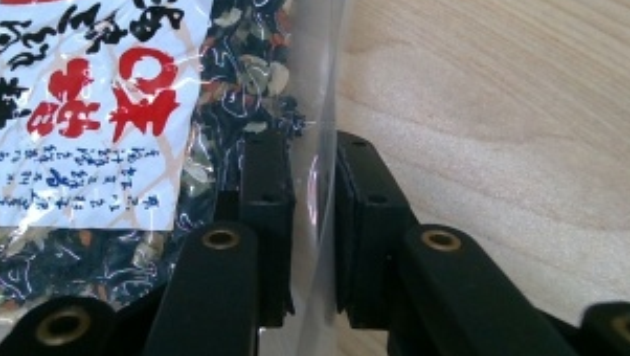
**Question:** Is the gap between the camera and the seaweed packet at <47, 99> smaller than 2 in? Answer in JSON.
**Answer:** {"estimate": false}

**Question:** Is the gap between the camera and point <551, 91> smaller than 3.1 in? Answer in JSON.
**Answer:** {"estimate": false}

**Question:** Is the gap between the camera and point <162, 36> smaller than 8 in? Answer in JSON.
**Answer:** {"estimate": true}

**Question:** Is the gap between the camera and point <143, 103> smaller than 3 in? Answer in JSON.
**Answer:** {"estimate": false}

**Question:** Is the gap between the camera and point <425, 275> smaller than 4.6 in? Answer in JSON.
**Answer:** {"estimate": true}

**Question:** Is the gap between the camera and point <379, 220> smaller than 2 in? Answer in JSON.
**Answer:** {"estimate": false}

